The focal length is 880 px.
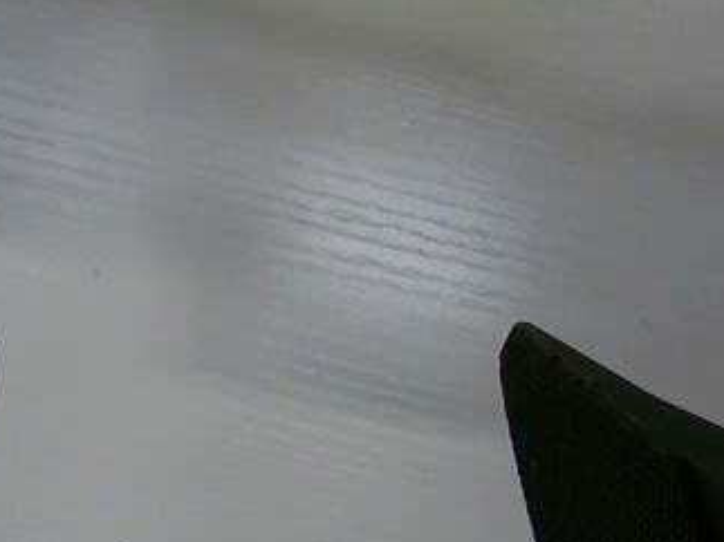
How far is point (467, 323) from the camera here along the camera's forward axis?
0.222 meters

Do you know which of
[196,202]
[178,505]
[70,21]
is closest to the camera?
[70,21]

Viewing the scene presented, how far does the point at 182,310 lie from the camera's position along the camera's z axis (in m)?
0.218

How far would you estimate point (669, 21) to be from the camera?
18.6cm

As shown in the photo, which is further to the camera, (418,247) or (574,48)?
(418,247)

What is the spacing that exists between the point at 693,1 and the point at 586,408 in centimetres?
11.0

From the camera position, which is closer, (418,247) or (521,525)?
(418,247)

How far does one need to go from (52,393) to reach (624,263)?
0.488ft

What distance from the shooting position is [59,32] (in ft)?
0.595

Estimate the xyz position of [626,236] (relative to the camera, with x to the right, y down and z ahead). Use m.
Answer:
(0.061, -0.008, 0.211)

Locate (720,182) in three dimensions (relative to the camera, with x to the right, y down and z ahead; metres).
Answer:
(0.080, -0.020, 0.204)

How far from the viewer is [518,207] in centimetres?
20.6

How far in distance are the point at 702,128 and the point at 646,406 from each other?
10.9cm

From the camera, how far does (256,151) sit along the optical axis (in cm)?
19.7

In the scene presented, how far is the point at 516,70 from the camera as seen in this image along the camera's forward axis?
19.0 cm

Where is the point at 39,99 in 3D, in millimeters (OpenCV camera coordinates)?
(-72, -38, 189)

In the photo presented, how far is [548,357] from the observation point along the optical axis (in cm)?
12.8

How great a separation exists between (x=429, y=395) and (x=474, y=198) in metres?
0.057

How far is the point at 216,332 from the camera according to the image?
8.71 inches

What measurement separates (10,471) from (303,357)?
9.3cm

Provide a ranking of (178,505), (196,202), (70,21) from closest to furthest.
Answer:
1. (70,21)
2. (196,202)
3. (178,505)

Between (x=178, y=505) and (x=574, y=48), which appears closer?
(x=574, y=48)

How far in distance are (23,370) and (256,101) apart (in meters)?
0.098
